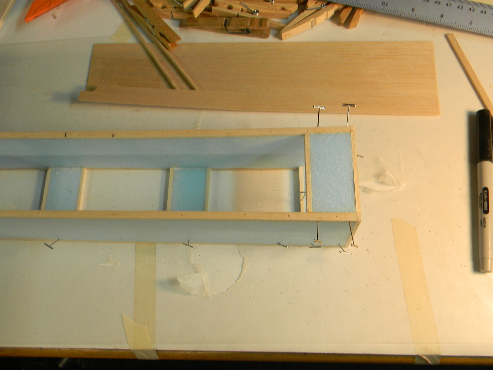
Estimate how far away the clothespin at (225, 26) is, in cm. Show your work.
Edge pixels: (181, 20), (269, 32)
Physical size ≈ 8.7 cm
Size in the image = √((269 − 181)² + (32 − 20)²) = 89 px
Focal length ≈ 550 px
Distance from the camera = focal length × physical size ÷ size in the image = 550 × 8.7 ÷ 89 = 53.8 cm
